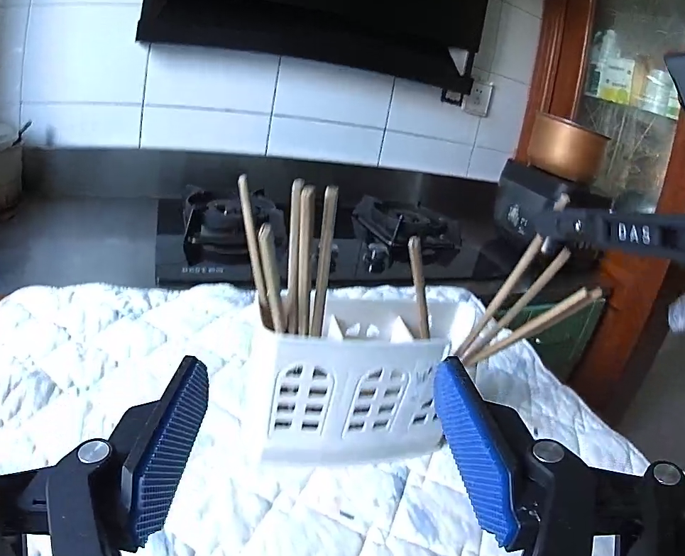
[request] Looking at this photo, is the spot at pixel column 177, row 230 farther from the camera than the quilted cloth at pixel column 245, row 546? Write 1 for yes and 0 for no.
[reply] 1
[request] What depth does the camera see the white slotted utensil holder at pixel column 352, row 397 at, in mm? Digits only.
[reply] 335
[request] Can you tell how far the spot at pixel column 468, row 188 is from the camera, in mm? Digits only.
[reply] 1336
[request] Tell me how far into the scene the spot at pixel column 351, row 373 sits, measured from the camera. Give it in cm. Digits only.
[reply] 32.2
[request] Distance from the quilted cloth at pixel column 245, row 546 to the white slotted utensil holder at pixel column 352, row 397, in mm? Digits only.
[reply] 145
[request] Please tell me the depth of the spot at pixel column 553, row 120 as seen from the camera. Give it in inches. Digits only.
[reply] 37.6
